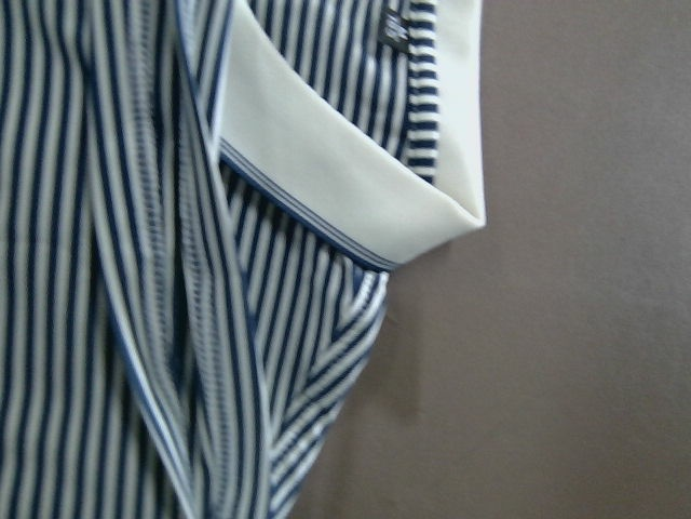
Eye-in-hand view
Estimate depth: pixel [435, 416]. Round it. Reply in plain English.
Relative to the camera, pixel [435, 416] sits at a depth of 0.19 m.
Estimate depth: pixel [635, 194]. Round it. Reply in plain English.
Relative to the camera, pixel [635, 194] sits at a depth of 0.21 m.
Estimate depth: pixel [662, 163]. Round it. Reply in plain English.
Relative to the camera, pixel [662, 163] sits at a depth of 0.21 m.
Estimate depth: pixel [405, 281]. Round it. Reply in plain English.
Relative to the camera, pixel [405, 281] sits at a depth of 0.19 m.
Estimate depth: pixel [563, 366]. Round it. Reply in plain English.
Relative to the camera, pixel [563, 366] sits at a depth of 0.20 m.
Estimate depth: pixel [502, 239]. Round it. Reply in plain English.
Relative to the camera, pixel [502, 239] sits at a depth of 0.20 m.
